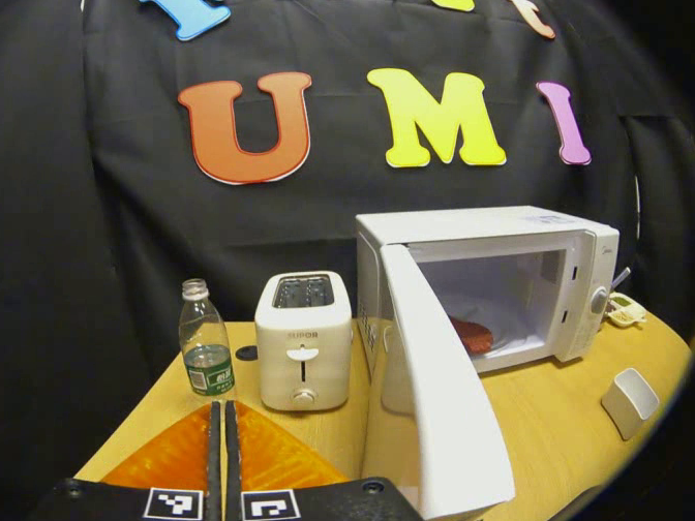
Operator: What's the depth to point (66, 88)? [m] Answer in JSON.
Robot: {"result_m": 0.439}
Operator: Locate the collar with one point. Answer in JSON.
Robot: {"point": null}
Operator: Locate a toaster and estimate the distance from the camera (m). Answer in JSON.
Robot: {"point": [303, 351], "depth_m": 0.367}
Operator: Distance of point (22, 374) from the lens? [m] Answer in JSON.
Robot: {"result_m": 0.386}
